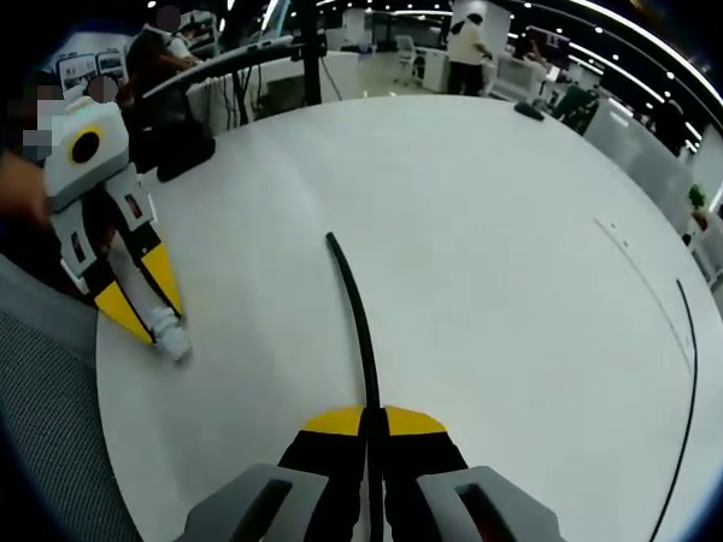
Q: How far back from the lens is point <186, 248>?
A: 0.193 m.
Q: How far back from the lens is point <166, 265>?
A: 0.132 m.
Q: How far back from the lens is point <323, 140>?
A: 0.306 m.
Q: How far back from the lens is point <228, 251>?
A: 0.189 m.
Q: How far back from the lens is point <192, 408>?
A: 0.114 m.
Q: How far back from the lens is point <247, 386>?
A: 0.127 m.
